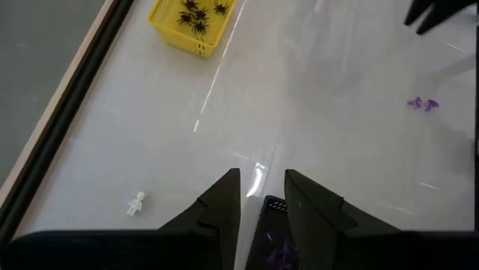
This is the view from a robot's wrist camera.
- Is a left pan the correct fix for the little white skeleton at (135, 203) being off-centre?
= yes
- Suppose a hand presses on the camera-view left side of the little white skeleton at (135, 203) and shoves it sideways; will the little white skeleton at (135, 203) go away from the gripper or toward the gripper?
= toward the gripper
